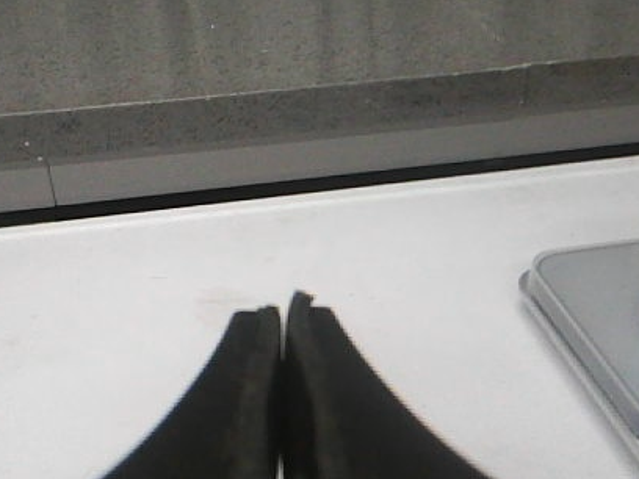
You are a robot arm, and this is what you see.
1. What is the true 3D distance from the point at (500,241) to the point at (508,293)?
5.9 cm.
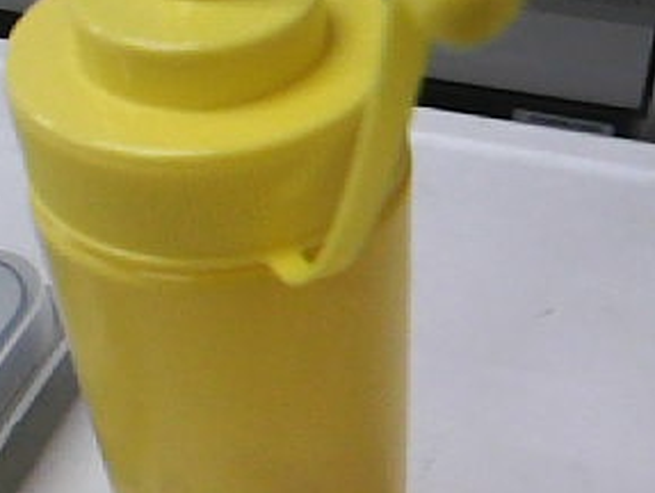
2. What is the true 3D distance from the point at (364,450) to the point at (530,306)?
16.7 cm.
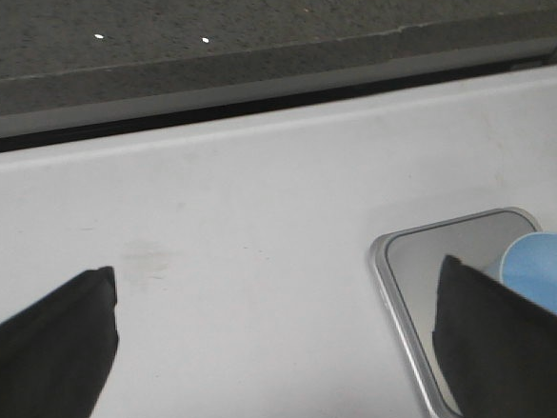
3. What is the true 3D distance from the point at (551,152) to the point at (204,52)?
35.7 cm.
